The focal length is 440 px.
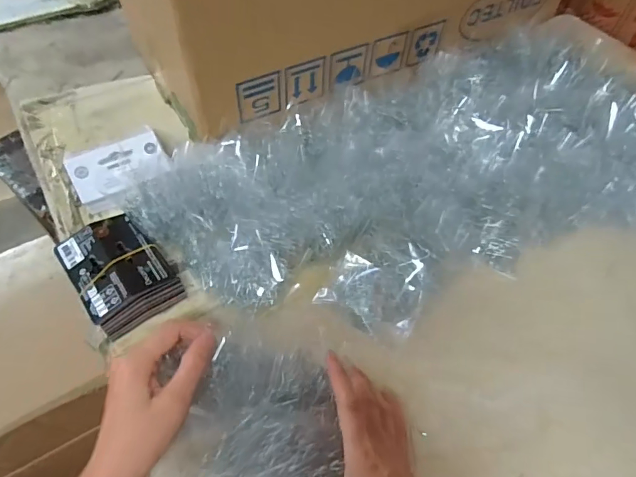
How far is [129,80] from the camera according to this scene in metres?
0.619

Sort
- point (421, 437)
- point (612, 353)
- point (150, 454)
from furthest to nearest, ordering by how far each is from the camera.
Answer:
point (612, 353)
point (421, 437)
point (150, 454)

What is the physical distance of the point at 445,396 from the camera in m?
0.389

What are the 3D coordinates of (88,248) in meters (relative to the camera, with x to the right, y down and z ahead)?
(-0.218, 0.010, 0.417)

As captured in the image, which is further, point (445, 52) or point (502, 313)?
point (445, 52)

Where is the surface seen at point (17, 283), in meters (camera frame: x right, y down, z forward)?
(-0.835, 0.125, 1.216)

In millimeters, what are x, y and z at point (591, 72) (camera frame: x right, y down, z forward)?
(367, -222, 586)

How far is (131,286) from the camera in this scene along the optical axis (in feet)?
1.279

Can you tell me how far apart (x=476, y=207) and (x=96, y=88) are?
518mm

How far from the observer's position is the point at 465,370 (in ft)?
1.327

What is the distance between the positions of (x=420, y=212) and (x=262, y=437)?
0.865ft

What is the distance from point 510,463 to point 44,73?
74.6cm

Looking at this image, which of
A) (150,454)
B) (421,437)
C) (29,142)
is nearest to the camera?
(150,454)

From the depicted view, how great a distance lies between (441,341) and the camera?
1.370ft

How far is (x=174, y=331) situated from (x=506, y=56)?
541 millimetres

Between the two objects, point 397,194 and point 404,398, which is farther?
point 397,194

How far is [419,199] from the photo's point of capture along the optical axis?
1.500ft

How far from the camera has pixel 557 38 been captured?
630 millimetres

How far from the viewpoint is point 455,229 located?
45.1cm

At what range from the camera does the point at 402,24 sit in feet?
1.816

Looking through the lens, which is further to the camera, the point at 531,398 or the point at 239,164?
the point at 239,164

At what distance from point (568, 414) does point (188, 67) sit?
476 millimetres

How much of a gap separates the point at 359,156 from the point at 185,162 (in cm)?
19.0
